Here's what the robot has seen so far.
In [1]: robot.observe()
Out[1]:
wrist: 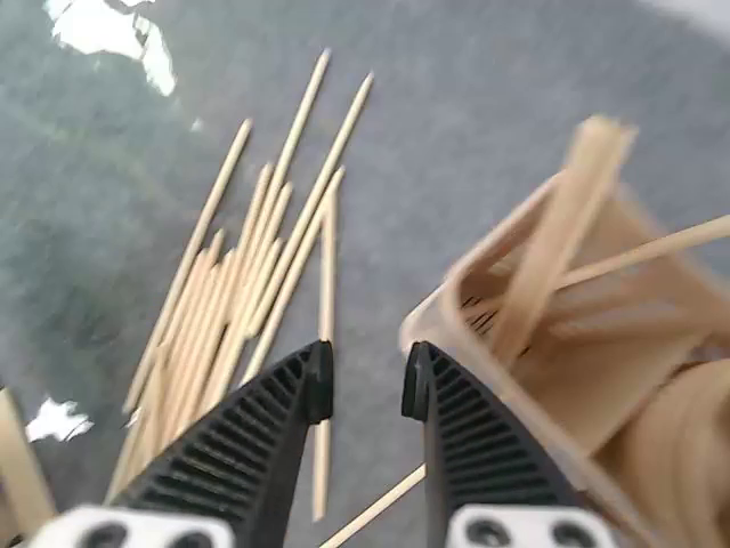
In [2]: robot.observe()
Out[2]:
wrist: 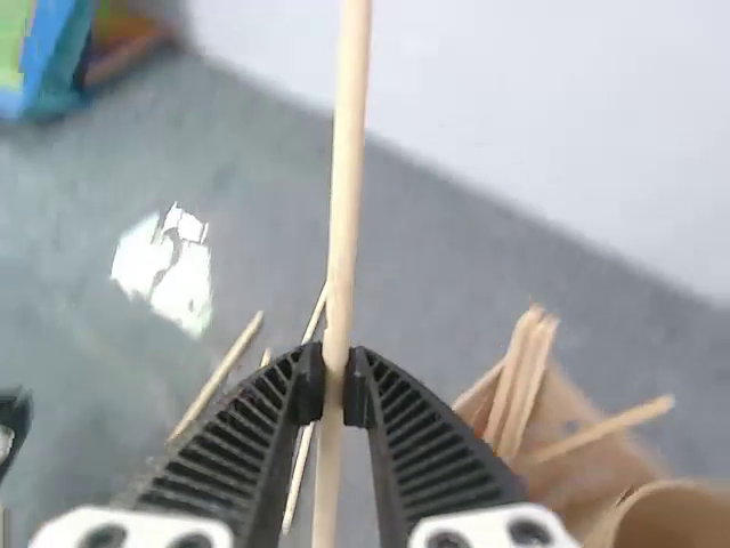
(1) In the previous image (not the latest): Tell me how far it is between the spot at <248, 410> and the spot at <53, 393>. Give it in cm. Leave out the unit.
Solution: 25.3
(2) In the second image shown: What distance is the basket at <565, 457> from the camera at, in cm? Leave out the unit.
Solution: 25.7
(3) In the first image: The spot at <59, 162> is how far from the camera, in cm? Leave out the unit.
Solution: 32.4
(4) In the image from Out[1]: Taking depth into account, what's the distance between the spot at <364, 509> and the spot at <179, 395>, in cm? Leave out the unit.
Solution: 12.4
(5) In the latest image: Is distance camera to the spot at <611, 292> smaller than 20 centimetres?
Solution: no
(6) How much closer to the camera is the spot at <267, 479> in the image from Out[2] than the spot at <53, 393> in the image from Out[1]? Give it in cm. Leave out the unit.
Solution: 21.0
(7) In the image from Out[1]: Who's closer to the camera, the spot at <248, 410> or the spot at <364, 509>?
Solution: spot at <248, 410>
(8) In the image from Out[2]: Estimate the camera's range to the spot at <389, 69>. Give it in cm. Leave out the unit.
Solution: 49.3
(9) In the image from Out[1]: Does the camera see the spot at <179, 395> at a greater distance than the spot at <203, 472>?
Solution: yes
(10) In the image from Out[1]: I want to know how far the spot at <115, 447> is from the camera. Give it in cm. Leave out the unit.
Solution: 29.3
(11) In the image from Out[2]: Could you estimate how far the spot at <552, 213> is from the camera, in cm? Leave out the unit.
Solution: 51.2
